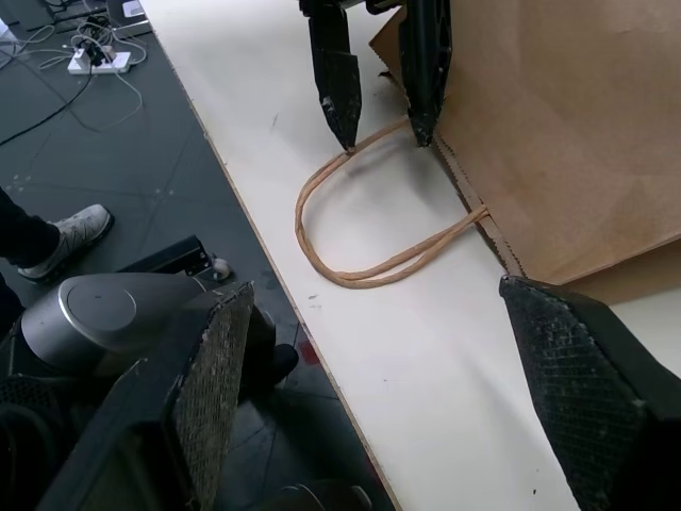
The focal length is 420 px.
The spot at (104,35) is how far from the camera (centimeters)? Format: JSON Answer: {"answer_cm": 160.3}
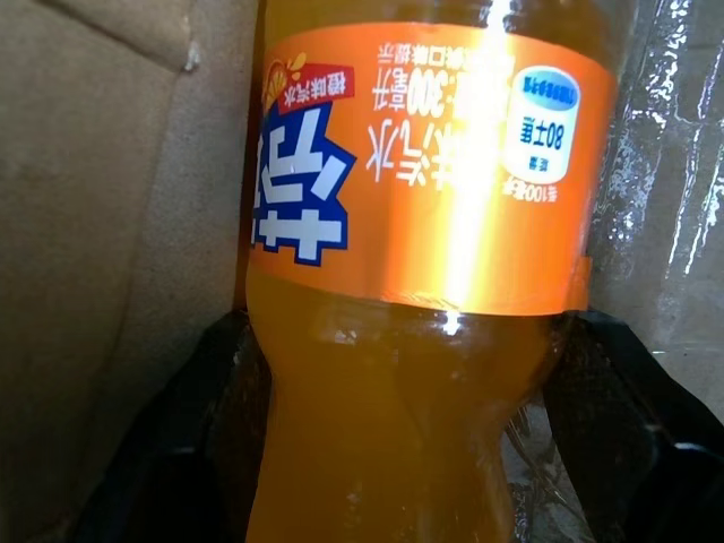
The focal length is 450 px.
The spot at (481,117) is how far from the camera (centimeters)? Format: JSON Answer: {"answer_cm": 6.1}
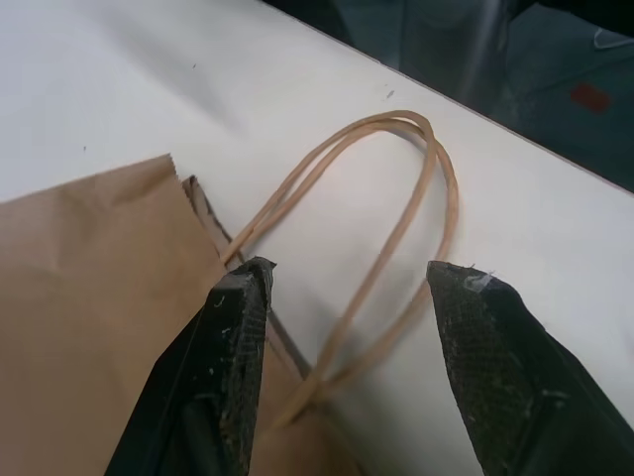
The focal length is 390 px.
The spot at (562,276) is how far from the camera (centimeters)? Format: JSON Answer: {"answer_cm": 12.9}
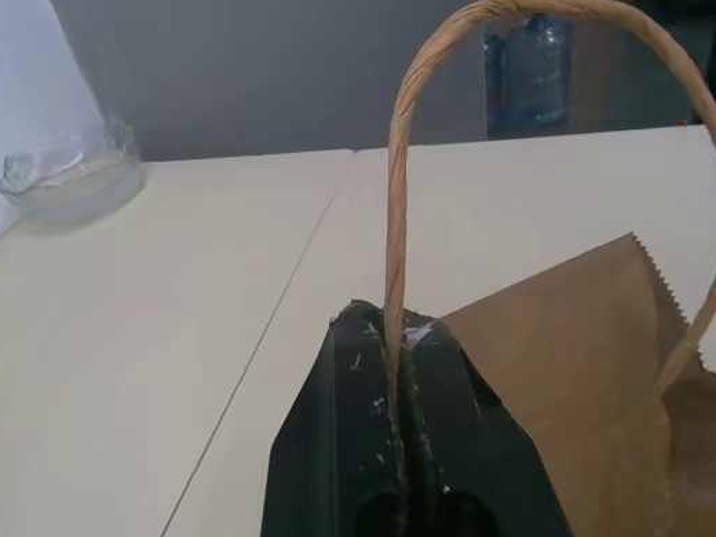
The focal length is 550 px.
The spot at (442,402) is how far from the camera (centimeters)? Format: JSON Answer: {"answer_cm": 6.7}
